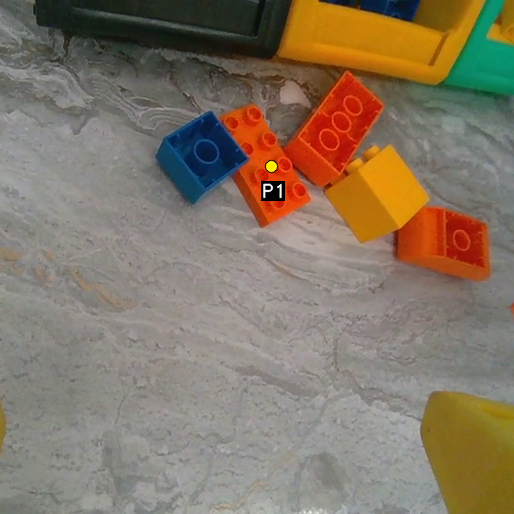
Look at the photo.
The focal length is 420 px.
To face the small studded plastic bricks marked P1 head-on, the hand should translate 32 millimeters right and 18 millimeters up.
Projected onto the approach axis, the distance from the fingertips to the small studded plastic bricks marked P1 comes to 158 millimeters.
